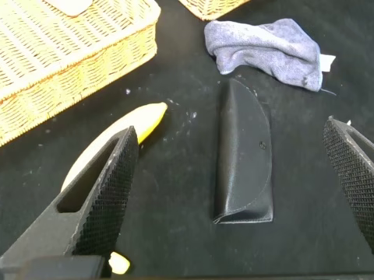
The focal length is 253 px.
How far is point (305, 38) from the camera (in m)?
0.405
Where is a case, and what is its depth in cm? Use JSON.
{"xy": [243, 168], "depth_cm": 27.5}
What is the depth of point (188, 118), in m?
0.326
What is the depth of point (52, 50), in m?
0.322
